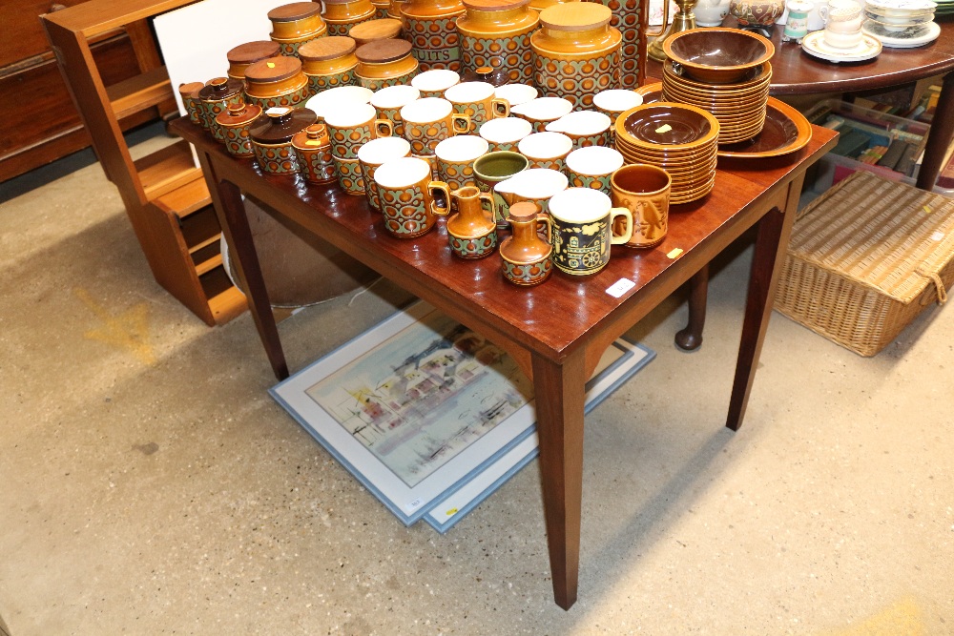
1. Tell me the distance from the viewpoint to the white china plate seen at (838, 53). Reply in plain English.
Looks like 2.14 m.
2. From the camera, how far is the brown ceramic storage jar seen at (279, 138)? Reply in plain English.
Looks like 1.76 m.
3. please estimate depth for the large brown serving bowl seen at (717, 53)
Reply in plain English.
That's 1.75 m.
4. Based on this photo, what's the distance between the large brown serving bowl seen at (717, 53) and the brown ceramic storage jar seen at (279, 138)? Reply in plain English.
Roughly 0.65 m in a straight line.
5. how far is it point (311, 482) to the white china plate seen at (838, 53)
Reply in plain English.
Close to 1.19 m.
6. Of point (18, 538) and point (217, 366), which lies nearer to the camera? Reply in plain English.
Pretty sure it's point (18, 538).
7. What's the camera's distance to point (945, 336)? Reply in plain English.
Roughly 2.29 m.
